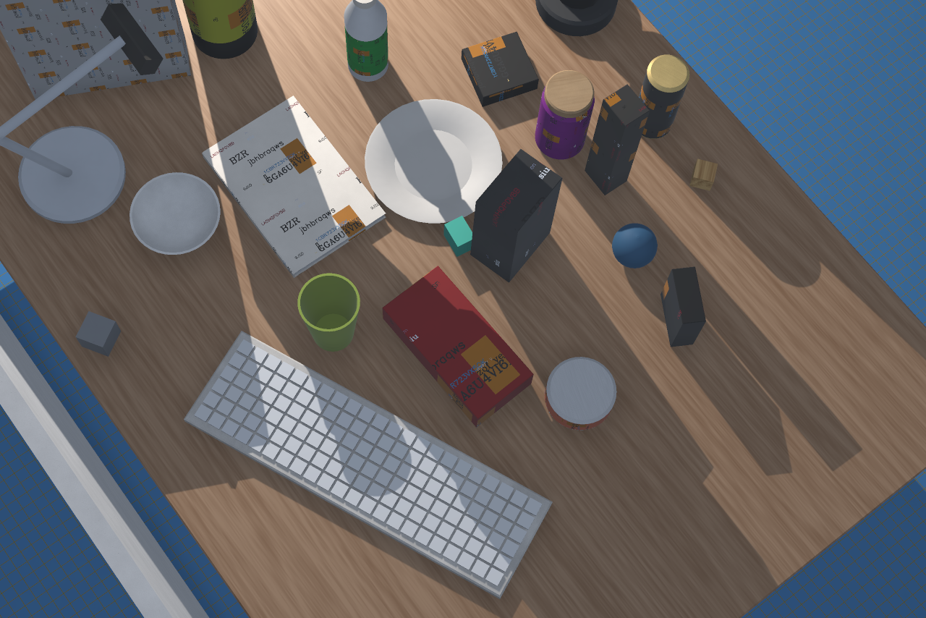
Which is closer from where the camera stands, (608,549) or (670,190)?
(608,549)

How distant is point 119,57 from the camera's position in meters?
1.846

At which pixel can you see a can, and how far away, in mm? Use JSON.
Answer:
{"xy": [580, 393], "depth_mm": 1752}

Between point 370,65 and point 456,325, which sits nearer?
point 456,325

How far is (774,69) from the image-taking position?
2.921 metres

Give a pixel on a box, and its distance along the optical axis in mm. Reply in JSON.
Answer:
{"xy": [457, 346], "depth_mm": 1762}

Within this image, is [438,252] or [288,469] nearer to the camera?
[288,469]

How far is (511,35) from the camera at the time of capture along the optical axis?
193.0 cm

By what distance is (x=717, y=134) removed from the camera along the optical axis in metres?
1.919

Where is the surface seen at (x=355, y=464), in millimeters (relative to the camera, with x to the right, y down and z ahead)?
(-128, 185, 1730)

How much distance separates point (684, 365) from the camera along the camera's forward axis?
1.806 metres

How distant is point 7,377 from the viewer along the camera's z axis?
136.5cm

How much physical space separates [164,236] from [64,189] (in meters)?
0.141

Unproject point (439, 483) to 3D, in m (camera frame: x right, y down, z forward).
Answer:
(-0.028, 0.207, 1.726)

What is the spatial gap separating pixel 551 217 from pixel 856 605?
1.139 metres

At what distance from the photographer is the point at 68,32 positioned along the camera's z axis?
177.1 cm

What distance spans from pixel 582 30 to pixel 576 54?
0.110 feet

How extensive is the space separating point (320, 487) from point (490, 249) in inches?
13.98

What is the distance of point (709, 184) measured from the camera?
1.875 meters
